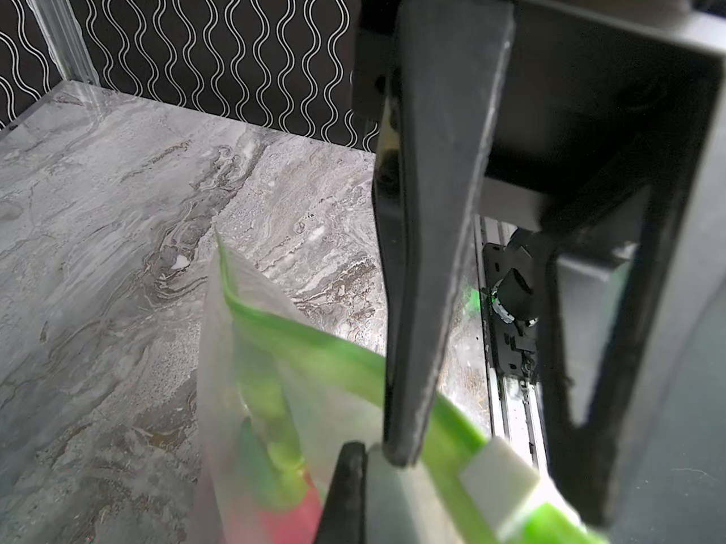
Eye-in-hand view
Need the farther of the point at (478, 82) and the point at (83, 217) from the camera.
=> The point at (83, 217).
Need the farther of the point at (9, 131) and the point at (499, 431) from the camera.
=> The point at (9, 131).
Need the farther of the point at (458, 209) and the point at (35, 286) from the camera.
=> The point at (35, 286).
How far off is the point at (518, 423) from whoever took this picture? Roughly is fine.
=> 0.44 m.
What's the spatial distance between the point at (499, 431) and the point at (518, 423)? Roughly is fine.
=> 0.03 m.
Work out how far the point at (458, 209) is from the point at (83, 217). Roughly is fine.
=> 0.59 m.
